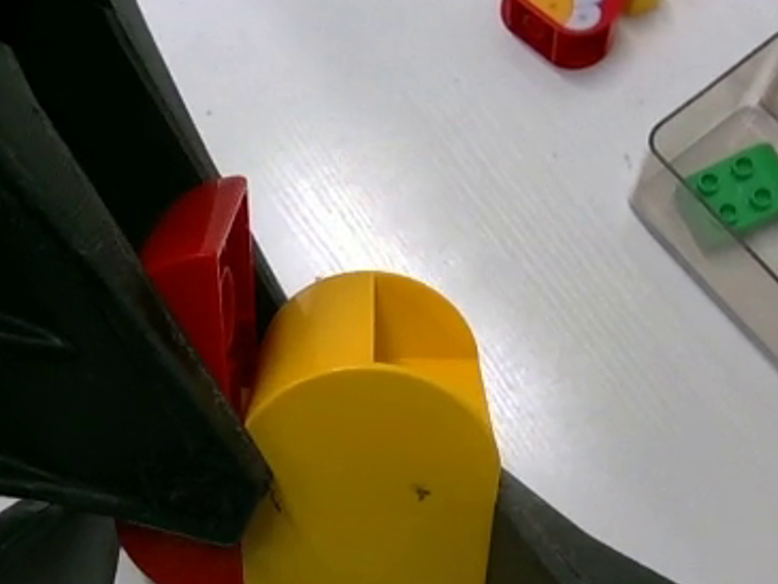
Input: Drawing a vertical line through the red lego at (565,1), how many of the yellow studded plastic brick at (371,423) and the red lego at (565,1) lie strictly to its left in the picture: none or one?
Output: One
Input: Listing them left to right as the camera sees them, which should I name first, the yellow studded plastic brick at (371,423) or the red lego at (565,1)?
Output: The yellow studded plastic brick
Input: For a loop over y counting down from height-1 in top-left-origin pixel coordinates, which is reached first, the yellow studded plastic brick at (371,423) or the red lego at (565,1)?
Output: The yellow studded plastic brick
